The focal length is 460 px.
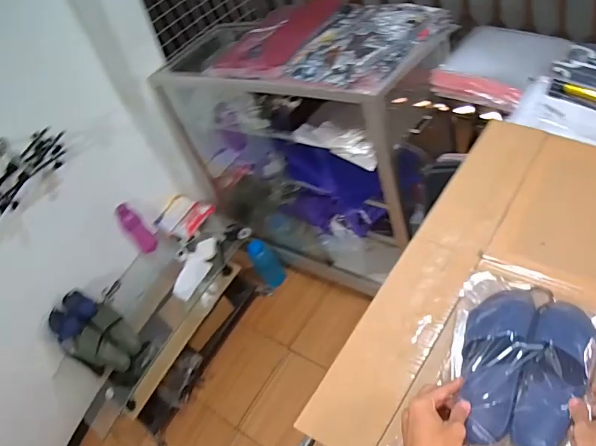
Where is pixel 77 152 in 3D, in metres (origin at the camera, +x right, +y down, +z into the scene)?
(-0.859, -0.293, 1.620)

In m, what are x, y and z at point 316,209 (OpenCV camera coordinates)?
(0.066, -0.050, 1.722)

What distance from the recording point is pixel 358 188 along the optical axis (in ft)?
4.638

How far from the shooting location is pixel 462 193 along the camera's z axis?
2.607ft

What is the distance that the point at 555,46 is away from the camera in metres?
1.042

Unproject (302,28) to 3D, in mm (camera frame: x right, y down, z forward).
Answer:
(-20, -552, 1243)

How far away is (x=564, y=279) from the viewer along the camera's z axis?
613 millimetres

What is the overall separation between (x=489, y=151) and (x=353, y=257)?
987mm

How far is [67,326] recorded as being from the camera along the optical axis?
5.116ft

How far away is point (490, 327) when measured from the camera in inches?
21.77

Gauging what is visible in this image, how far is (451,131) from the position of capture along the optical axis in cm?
139.8

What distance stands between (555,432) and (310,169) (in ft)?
3.857

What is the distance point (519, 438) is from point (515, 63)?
2.980 ft

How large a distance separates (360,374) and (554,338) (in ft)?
0.946

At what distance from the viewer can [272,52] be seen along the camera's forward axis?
1.211 m

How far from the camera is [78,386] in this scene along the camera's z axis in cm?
181.5

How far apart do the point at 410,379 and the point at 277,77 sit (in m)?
0.840
